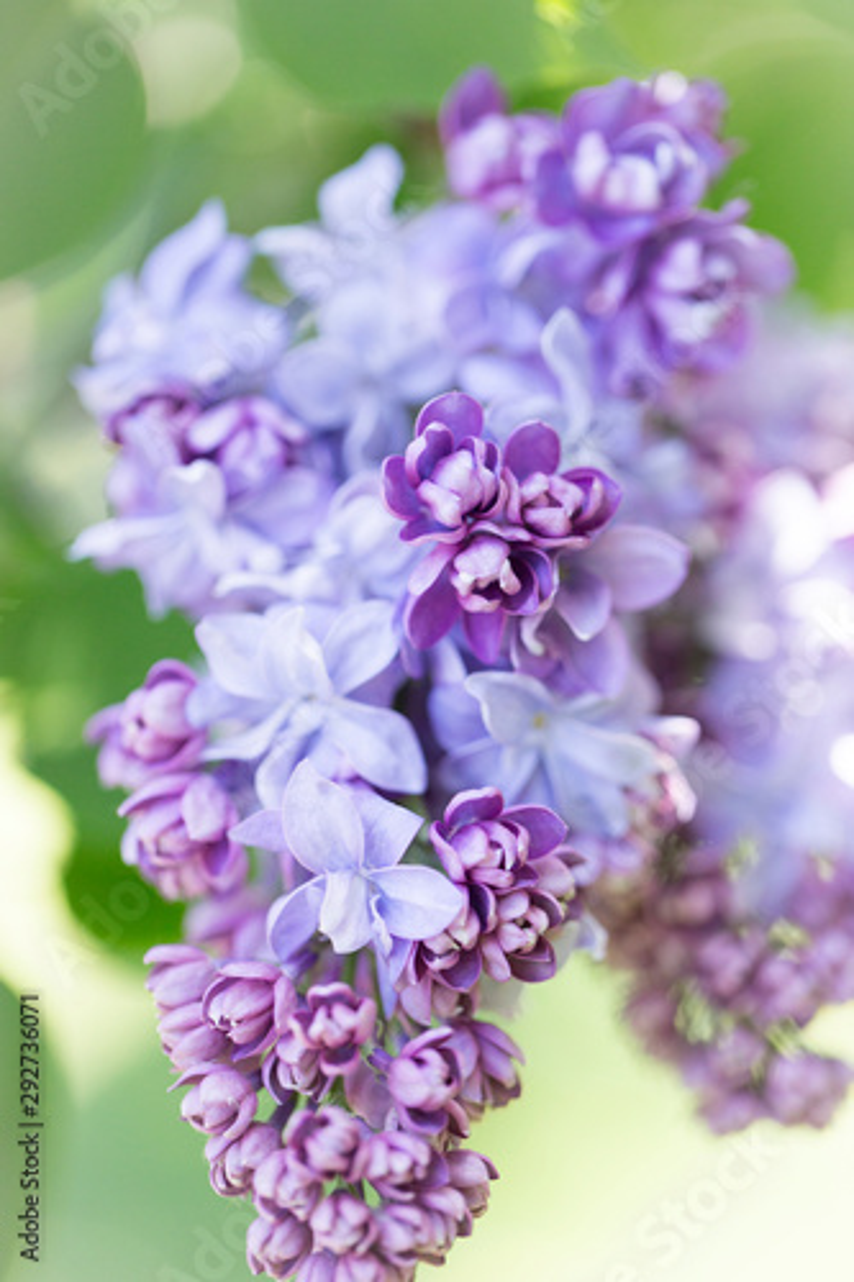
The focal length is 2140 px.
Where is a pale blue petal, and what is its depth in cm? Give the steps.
Position in the image: (321, 824)
Edges: (298, 765), (342, 870)
Size in pixels = √((342 − 298)² + (870 − 765)²) = 114 px
True size ≈ 1.2 cm
Distance from the camera = focal length × true size ÷ size in pixels = 2140 × 1.2 ÷ 114 = 22.5 cm
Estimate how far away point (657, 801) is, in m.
0.258
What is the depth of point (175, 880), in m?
0.244
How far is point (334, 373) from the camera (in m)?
0.274
